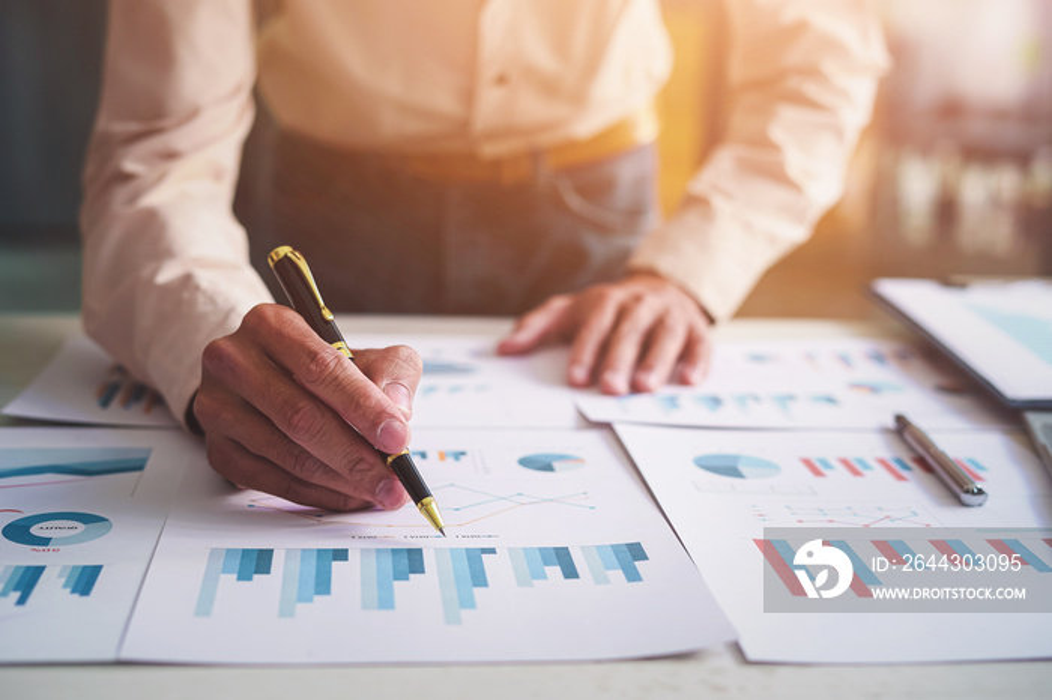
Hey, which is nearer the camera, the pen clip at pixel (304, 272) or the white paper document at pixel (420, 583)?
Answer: I'd say the white paper document.
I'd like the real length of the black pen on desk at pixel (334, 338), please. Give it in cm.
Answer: My estimate is 14.1 centimetres.
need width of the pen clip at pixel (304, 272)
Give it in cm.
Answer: Probably around 0.4 centimetres.
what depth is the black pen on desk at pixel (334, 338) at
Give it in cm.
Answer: 57.5 centimetres from the camera.
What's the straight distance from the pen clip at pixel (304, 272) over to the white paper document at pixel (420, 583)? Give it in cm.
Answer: Just about 15.9 centimetres.
